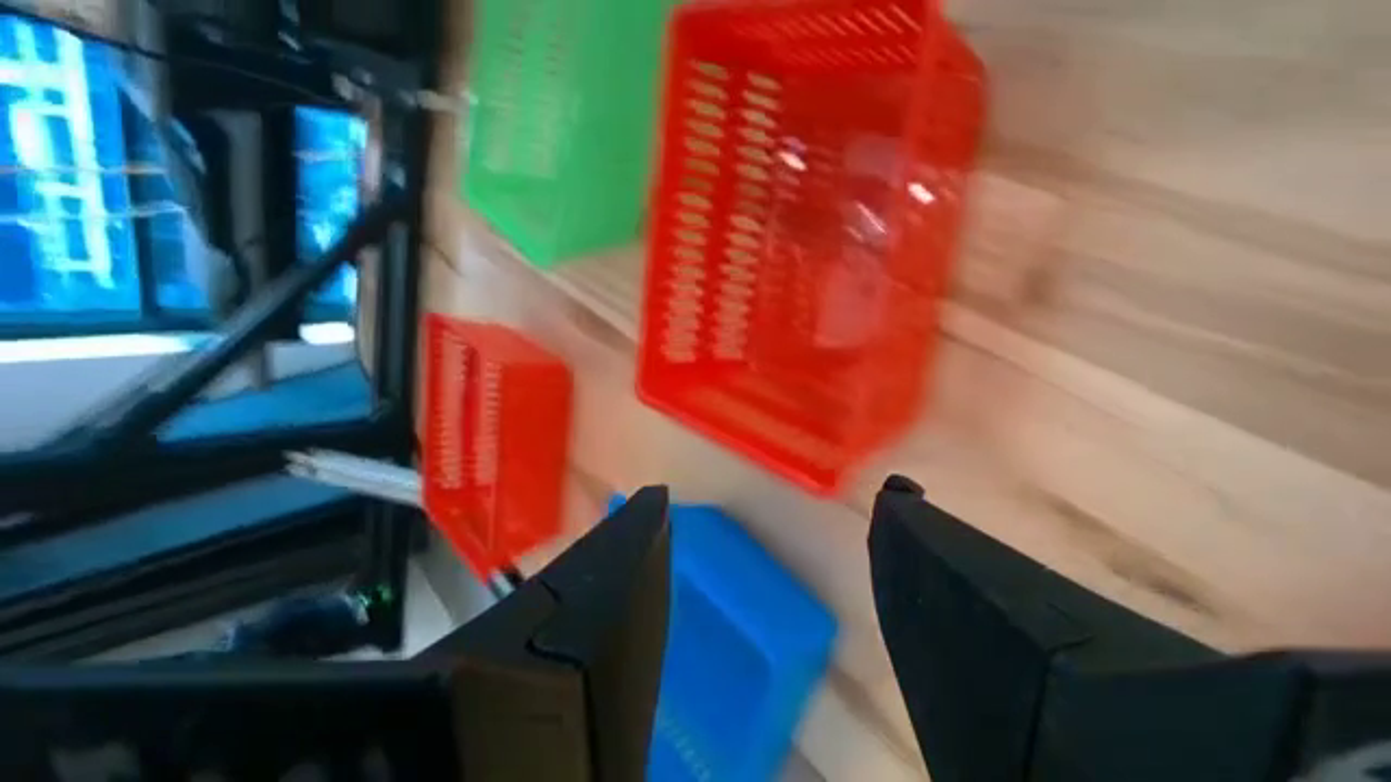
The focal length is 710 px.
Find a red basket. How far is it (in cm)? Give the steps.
Pixel: (822, 116)
Edge pixels: (652, 223), (950, 255)
Size in pixels = sqrt((950 - 652)^2 + (255 - 223)^2) = 300 px
Real size ≈ 11.5 cm
Distance = focal length * real size / size in pixels = 710 * 11.5 / 300 = 27.2 cm
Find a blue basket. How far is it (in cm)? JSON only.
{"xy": [750, 631], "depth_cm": 27.9}
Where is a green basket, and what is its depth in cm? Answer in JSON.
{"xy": [577, 148], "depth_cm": 32.3}
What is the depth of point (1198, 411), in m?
0.20
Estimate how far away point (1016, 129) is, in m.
0.23
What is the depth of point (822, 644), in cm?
29.1
